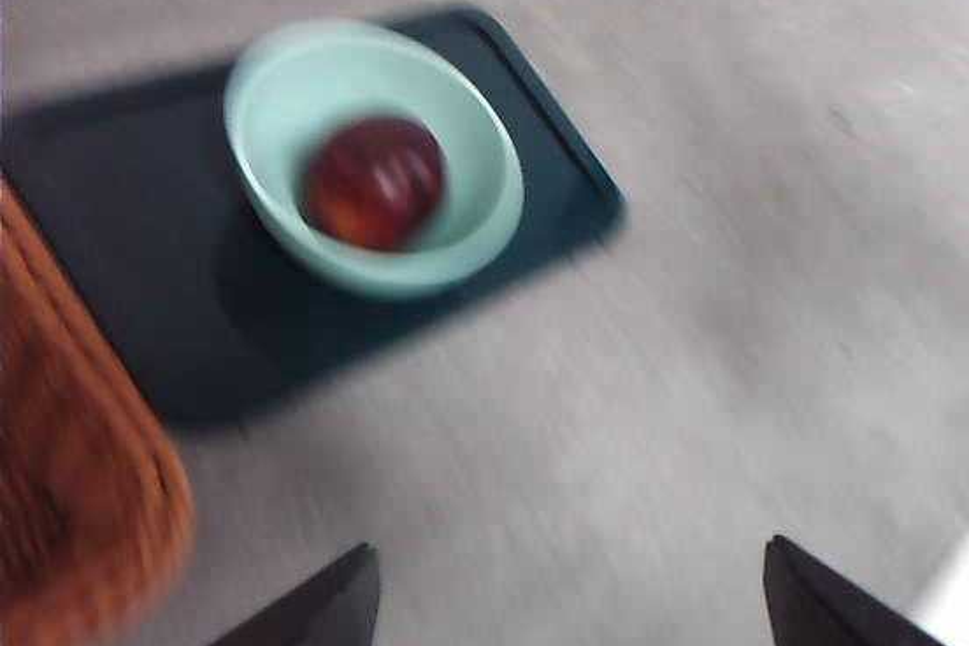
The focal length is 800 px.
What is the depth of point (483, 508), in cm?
35.8
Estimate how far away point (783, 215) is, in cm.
52.2
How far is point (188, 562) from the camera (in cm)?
30.1
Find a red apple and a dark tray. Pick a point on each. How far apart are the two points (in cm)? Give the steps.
Red apple: at (376, 176), depth ≈ 33.8 cm
Dark tray: at (220, 325), depth ≈ 33.7 cm
Difference in the image plane ≈ 9.1 cm
Depth difference = 33.8 - 33.7 = 0.1 cm
Total distance = sqrt(difference in the image plane^2 + depth difference^2) = sqrt(9.1^2 + 0.1^2) = 9.1 cm
